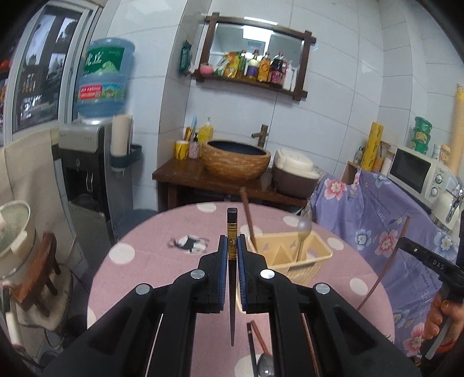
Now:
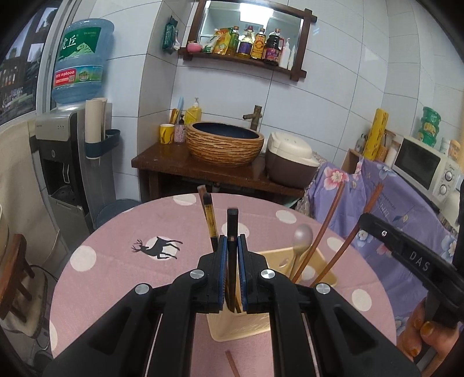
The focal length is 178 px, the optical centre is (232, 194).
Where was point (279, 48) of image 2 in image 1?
[282, 71]
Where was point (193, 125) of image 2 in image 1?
[209, 143]
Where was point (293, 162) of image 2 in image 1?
[297, 176]
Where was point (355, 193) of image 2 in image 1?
[353, 201]
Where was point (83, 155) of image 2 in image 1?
[108, 166]
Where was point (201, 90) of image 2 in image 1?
[213, 110]
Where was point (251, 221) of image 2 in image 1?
[263, 225]
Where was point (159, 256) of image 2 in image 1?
[191, 250]
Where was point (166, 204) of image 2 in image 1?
[191, 210]
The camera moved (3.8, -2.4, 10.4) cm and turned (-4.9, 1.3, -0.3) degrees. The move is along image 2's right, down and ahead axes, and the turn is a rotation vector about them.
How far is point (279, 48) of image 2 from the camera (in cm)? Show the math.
Same point in image 1: (282, 71)
Lens distortion: too large to triangulate
Depth by eye: about 73.2 cm
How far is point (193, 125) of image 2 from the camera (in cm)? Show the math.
Same point in image 1: (209, 143)
Lens distortion: too large to triangulate
Depth by eye: about 87.2 cm
